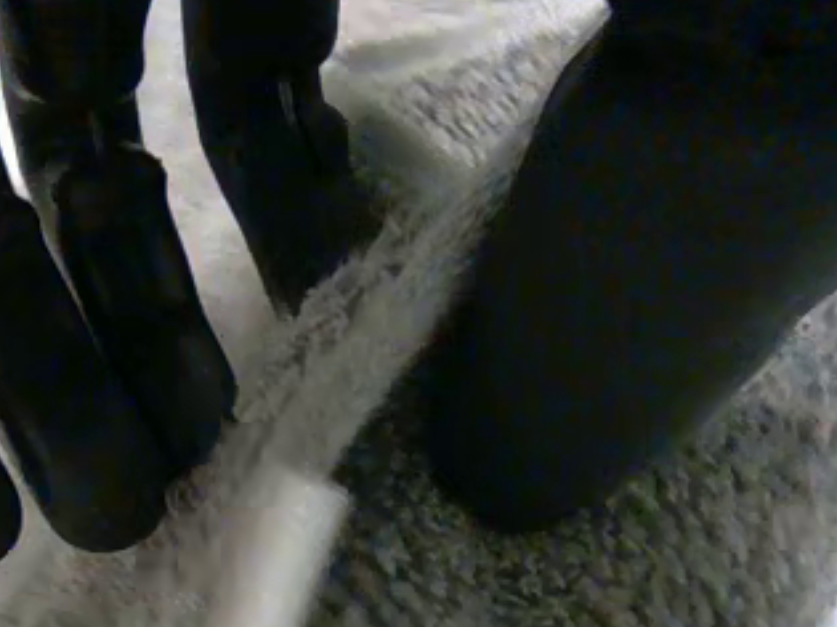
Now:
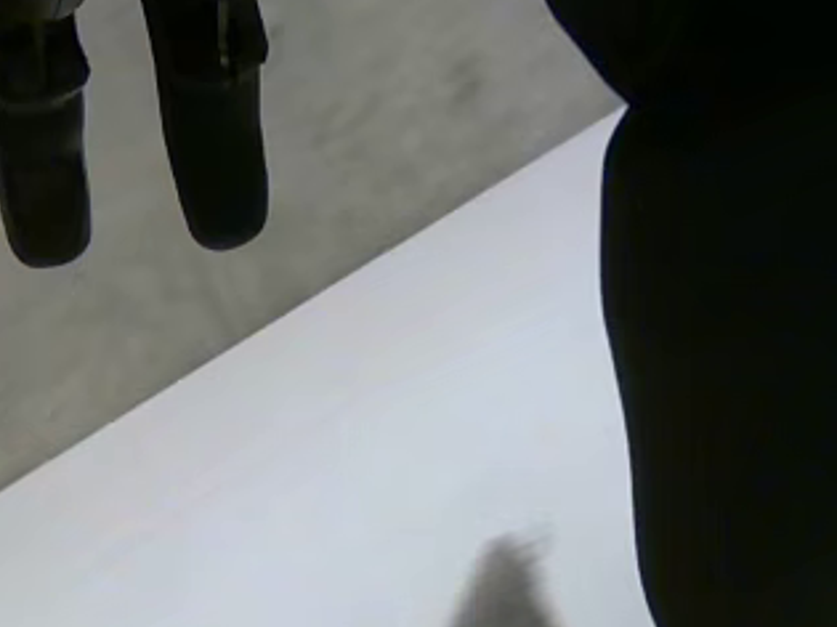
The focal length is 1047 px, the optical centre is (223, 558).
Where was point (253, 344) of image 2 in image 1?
out of view
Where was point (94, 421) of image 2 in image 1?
out of view
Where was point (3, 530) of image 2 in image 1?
out of view
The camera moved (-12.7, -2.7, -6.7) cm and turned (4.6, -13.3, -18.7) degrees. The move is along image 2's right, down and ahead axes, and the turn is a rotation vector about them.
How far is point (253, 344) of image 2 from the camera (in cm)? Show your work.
Same point in image 1: out of view, so can't triangulate
Depth by eye: about 65.6 cm
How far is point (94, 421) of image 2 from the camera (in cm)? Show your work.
Same point in image 1: out of view, so can't triangulate
Depth by eye: about 65.6 cm
